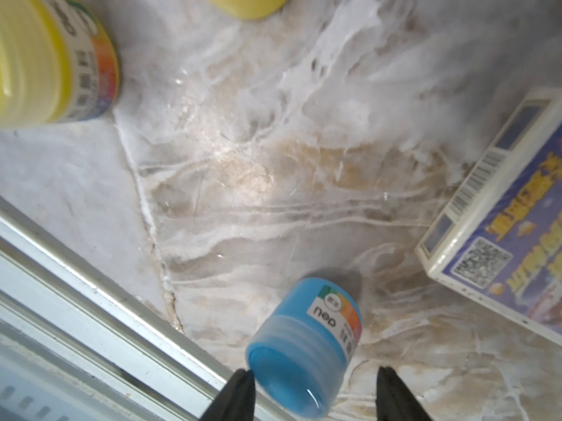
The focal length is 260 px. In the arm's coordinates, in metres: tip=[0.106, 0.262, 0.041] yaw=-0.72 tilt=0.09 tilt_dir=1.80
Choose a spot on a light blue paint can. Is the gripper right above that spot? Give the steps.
Light blue paint can: pixel (304, 344)
Where the gripper would land: (318, 381)
Offset right in the picture ≈ -0.005 m
Offset up in the picture ≈ 0.015 m
Picture right, in the arm's axes = (cos(yaw), sin(yaw)) = (cos(-0.72), sin(-0.72)) = (0.752, -0.659)
Picture up, in the arm's axes = (-sin(yaw), cos(yaw)) = (0.659, 0.752)
Move = offset right × picture right + offset up × picture up = -0.005 × (0.752, -0.659) + 0.015 × (0.659, 0.752) = (0.006, 0.015) m
New position = tip + move = (0.106, 0.262) + (0.006, 0.015) = (0.112, 0.277) m
Length of the move = √(0.006² + 0.015²) = 0.016 m
Lined up (within 0.02 m)? 0.016 < 0.02, so yes
